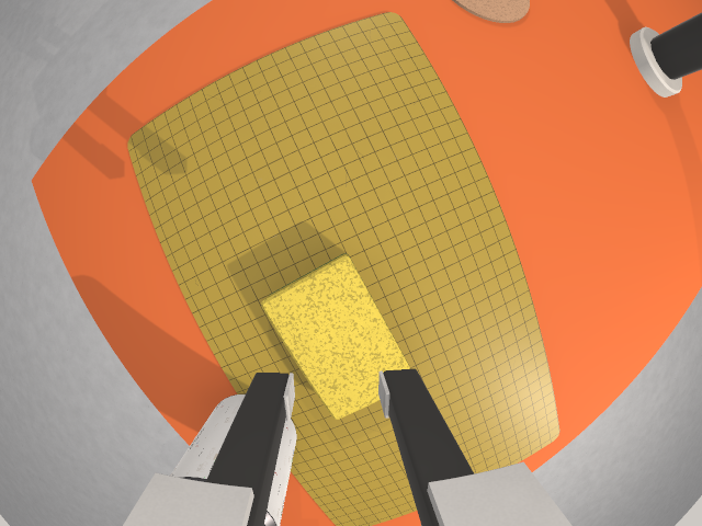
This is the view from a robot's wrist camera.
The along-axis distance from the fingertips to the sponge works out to 8.6 cm.
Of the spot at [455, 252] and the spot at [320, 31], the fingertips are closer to the spot at [455, 252].
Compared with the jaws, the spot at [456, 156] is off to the right.
